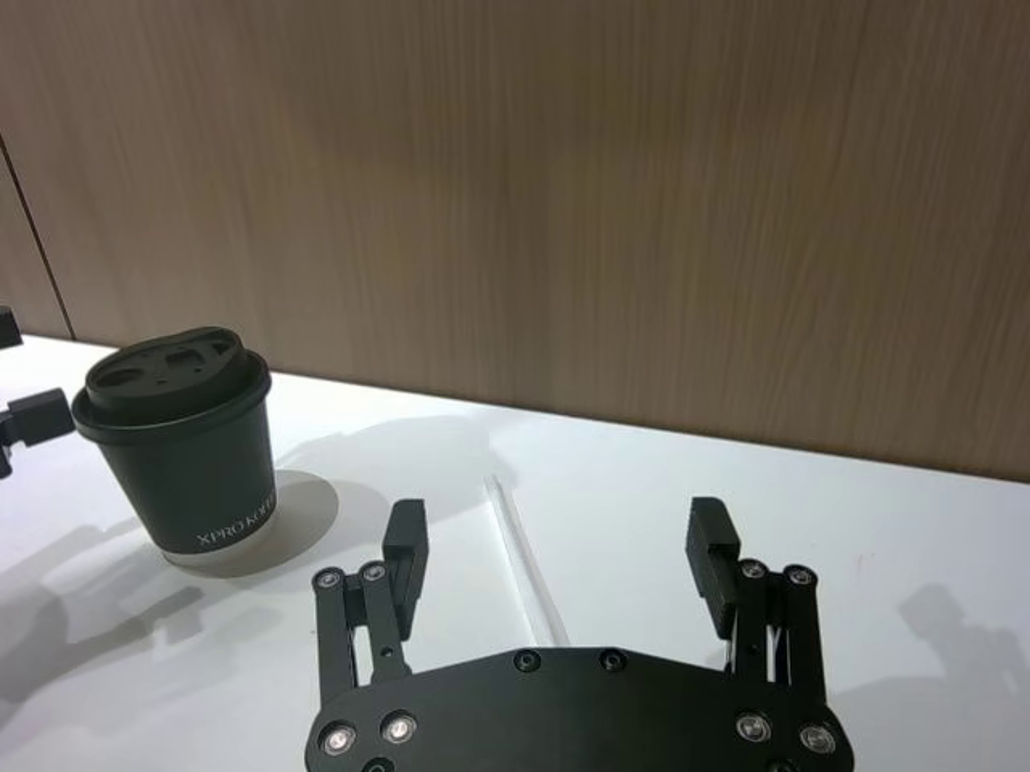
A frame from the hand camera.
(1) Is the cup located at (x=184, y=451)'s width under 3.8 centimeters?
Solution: no
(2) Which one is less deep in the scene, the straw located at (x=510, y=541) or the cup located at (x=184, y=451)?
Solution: the cup
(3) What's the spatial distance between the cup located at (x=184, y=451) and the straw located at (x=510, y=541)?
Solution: 16.9 centimeters
